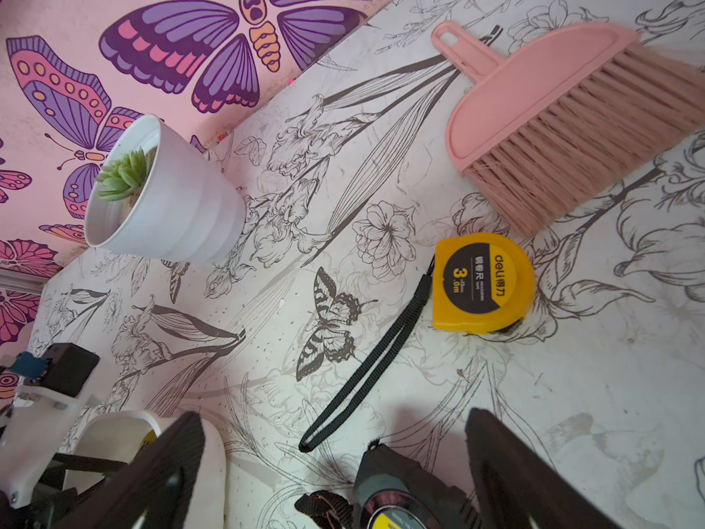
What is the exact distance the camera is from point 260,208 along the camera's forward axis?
1.097 ft

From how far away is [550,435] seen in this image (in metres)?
0.165

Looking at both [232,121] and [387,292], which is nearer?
[387,292]

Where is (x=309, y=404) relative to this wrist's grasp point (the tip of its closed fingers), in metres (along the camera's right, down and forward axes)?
(-0.030, 0.055, 0.142)

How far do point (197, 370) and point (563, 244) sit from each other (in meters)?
0.341

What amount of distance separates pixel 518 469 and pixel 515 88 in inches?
8.93

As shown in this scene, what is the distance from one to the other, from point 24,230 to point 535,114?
0.848 metres

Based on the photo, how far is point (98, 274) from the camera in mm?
513

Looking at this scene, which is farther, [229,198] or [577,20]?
[229,198]

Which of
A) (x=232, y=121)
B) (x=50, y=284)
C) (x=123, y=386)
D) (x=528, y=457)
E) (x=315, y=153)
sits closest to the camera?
(x=528, y=457)

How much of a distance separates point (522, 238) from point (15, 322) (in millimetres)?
1007

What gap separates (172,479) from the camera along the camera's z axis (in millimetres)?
79

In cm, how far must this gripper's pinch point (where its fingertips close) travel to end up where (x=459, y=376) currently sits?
12.2

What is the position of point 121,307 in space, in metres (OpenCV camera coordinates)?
(-0.358, 0.061, 0.438)

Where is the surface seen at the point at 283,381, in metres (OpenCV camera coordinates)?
(-0.060, 0.094, 0.255)

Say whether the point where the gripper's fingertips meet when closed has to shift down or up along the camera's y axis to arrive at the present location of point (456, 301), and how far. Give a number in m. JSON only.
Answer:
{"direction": "up", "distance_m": 0.029}

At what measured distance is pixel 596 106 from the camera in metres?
0.187

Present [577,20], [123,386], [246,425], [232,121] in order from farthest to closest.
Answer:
[232,121], [123,386], [246,425], [577,20]

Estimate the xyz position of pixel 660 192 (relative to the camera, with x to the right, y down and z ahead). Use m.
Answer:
(0.164, -0.036, 0.169)

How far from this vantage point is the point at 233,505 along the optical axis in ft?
0.808

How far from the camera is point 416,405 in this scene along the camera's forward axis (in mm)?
200

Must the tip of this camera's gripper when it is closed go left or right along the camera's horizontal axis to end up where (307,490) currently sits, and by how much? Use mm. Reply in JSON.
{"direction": "left", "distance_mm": 28}

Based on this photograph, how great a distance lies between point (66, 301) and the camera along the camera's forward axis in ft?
1.814

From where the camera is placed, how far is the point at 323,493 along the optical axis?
194 mm

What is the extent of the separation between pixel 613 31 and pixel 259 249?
0.314 metres

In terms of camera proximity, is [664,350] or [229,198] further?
[229,198]

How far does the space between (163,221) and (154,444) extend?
0.744 ft
